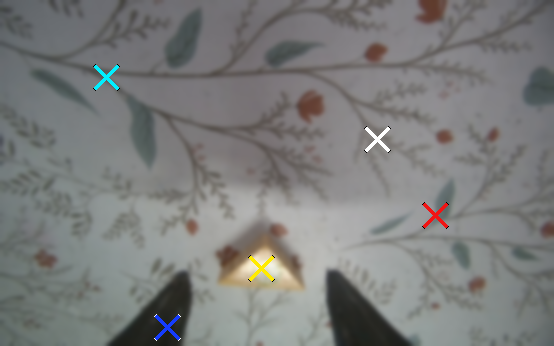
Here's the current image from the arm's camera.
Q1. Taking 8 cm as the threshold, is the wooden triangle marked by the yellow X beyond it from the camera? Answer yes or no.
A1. yes

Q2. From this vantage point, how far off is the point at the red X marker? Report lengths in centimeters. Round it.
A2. 12 cm

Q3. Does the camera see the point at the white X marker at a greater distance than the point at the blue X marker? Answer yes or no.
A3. yes

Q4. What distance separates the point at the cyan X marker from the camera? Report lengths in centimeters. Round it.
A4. 11 cm

